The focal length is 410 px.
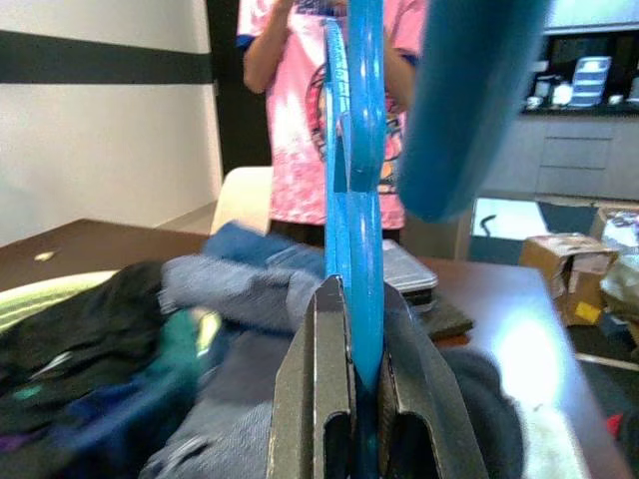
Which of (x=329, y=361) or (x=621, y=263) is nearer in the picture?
(x=329, y=361)

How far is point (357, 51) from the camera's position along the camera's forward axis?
0.08 meters

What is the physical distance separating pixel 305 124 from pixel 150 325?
578 mm

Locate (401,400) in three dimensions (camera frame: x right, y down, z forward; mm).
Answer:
(13, 27, 66)

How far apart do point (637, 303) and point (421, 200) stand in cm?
165.8

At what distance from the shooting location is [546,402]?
1.328 feet

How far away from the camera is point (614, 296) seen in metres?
1.44

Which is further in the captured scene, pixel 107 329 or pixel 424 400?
pixel 107 329

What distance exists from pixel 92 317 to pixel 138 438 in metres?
0.23

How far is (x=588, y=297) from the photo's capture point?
160.3 centimetres

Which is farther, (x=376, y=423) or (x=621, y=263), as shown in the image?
(x=621, y=263)

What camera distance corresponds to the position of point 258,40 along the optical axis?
901mm

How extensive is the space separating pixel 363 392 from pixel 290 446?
1.9 centimetres

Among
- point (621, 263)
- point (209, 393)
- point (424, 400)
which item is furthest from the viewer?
point (621, 263)

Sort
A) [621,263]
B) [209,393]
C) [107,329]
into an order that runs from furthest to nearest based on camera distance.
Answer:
1. [621,263]
2. [107,329]
3. [209,393]

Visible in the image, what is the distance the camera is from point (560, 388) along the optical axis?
423mm

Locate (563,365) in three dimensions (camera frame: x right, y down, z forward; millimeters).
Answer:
(275, 147, 454)

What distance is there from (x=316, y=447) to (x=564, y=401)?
0.45m

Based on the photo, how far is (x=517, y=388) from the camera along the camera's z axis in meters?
0.42

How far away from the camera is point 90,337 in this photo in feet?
1.43

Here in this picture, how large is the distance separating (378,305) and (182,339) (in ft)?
1.03

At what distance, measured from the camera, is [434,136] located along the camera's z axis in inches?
2.15

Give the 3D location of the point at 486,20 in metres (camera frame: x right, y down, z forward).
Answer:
(0.019, -0.024, 0.045)
